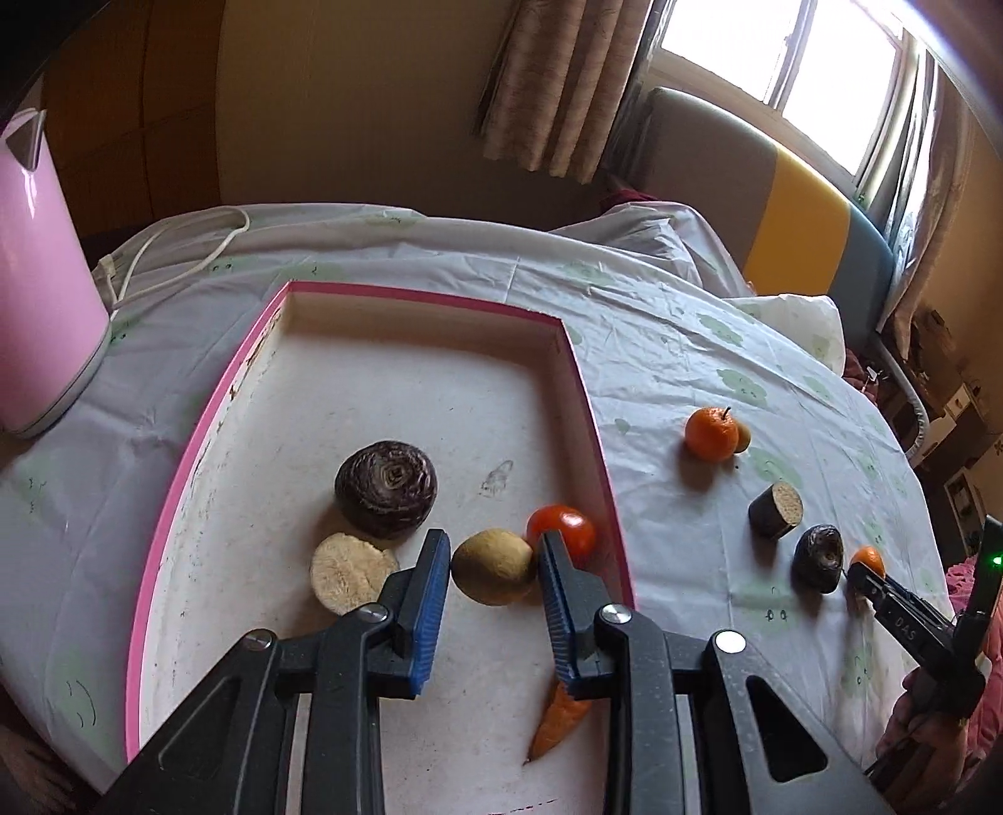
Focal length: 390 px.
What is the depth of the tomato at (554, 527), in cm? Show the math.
Real size ≈ 3.0 cm
Edges: (530, 517), (594, 546)
Size in the image = sqrt((594 - 530)^2 + (546 - 517)^2) = 70 px
Distance from the camera = focal length * real size / size in the image = 390 * 3.0 / 70 = 16.7 cm
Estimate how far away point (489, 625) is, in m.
0.145
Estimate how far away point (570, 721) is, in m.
0.115
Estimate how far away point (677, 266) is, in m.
0.513
